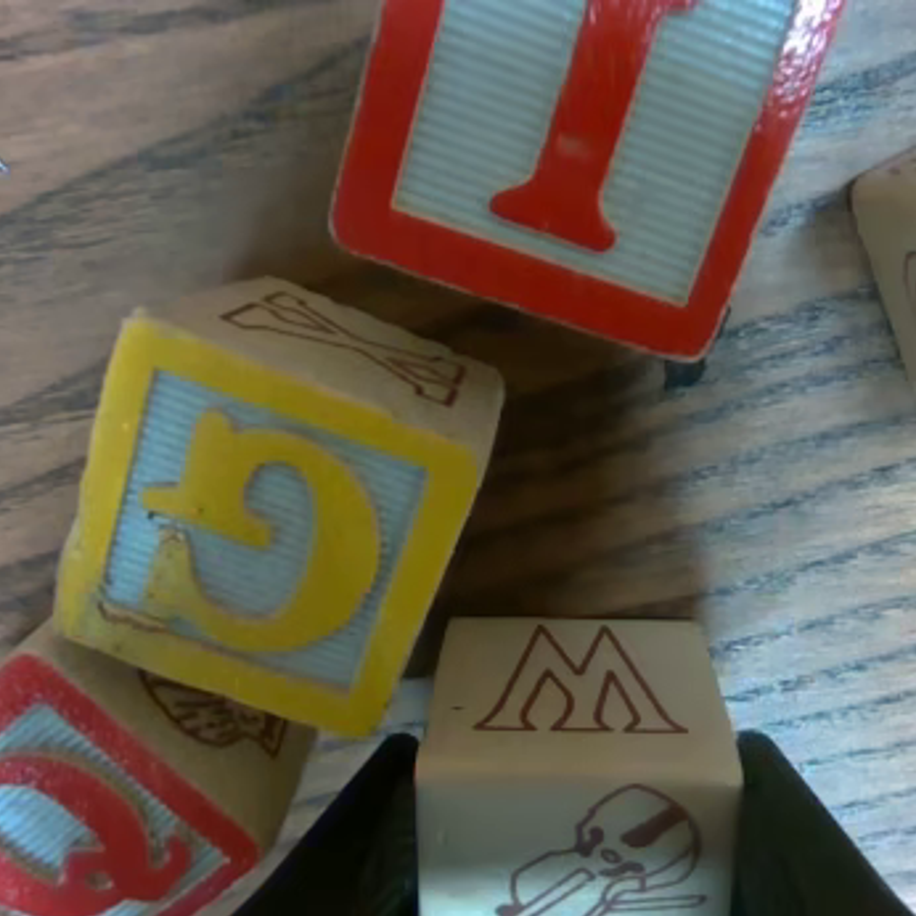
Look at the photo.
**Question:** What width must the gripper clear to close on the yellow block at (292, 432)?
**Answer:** ~29 millimeters

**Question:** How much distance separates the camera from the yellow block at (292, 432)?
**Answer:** ~67 millimeters

